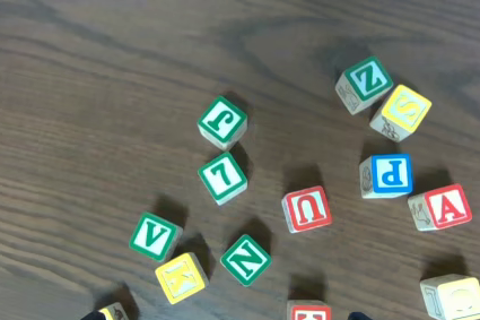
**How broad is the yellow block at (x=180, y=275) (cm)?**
Looks like 3.4cm.

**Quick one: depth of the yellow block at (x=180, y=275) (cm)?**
About 28.2cm from the camera.

